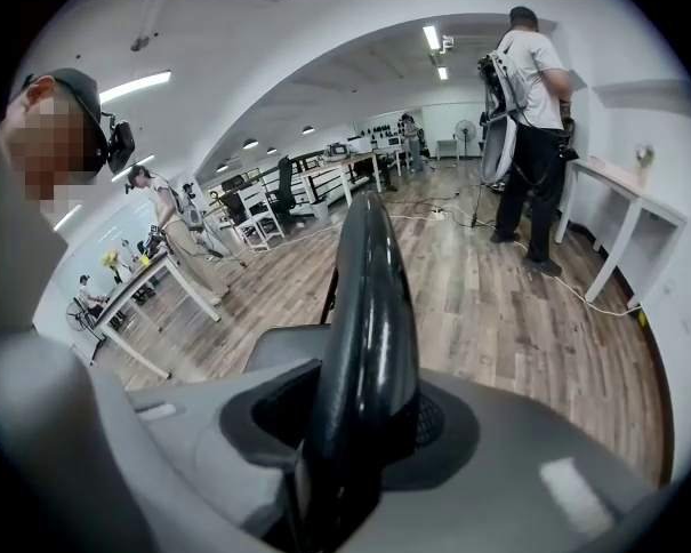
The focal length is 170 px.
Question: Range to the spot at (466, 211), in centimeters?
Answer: I'd estimate 172.5 cm.

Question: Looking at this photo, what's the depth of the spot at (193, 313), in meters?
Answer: The spot at (193, 313) sits about 1.621 m away.

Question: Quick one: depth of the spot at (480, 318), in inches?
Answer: The depth is 30.9 in.

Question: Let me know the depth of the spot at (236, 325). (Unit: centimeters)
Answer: It's 127.8 cm away.

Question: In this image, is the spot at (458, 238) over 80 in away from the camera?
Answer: No

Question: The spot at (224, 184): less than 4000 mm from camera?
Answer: Yes

